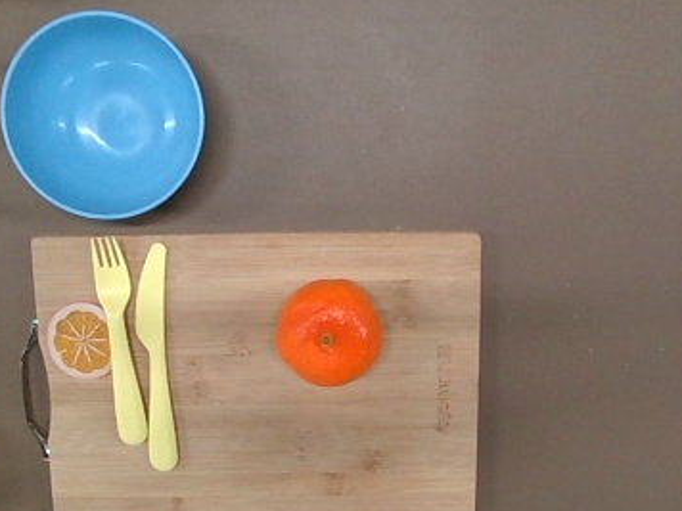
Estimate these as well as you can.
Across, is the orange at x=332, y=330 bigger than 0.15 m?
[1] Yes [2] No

[2] No

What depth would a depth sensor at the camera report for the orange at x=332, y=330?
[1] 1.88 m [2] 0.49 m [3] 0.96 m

[2] 0.49 m

